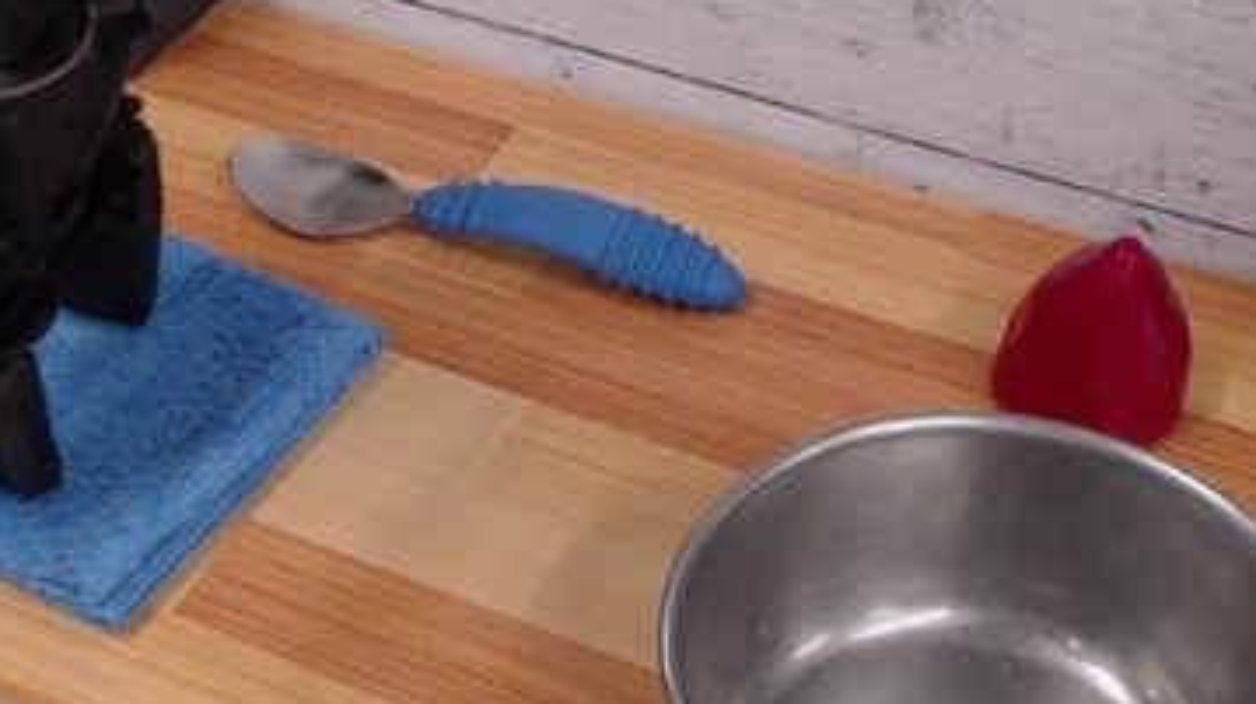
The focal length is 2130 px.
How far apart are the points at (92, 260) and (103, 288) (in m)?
0.009
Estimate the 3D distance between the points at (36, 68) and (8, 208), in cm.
3.8
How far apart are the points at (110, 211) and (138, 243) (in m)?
0.010
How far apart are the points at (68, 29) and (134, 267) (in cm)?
9.6
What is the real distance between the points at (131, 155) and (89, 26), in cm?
6.5
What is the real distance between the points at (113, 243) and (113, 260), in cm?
0.6
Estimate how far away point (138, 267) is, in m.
0.487
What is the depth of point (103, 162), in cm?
46.7
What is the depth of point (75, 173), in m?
0.437
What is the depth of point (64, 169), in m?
0.431
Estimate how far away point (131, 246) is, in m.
0.482
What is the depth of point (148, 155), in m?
0.469
